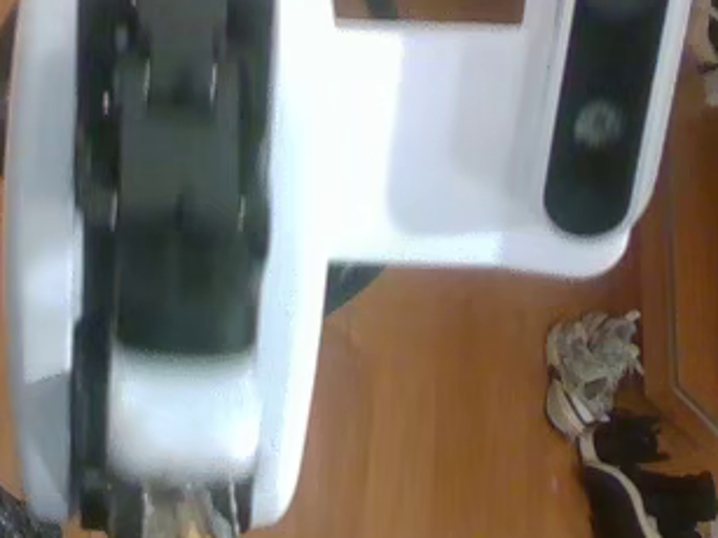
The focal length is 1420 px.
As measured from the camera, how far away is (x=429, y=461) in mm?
2510

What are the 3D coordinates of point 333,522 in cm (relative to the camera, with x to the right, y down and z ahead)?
(-3.9, 39.9, 223.0)

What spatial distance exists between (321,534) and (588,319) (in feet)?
3.403

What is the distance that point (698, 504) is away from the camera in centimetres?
306.9

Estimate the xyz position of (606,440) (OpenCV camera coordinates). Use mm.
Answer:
(514, 360, 3020)

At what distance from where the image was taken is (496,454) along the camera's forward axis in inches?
106.91

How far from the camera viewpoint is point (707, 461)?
10.305 ft

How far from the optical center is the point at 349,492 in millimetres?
2287

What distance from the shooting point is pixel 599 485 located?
116.75 inches

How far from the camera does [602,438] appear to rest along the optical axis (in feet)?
9.877

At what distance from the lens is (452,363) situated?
266.0 centimetres

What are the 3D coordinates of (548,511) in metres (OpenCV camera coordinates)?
(0.370, 0.476, 2.826)

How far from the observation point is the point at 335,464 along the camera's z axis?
7.466 ft
